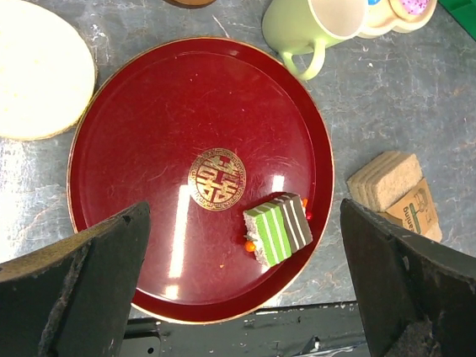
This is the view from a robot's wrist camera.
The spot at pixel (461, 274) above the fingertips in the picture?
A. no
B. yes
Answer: A.
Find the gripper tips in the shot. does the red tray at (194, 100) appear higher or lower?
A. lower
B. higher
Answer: B.
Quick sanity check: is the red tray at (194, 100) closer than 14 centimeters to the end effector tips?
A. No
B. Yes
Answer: A.
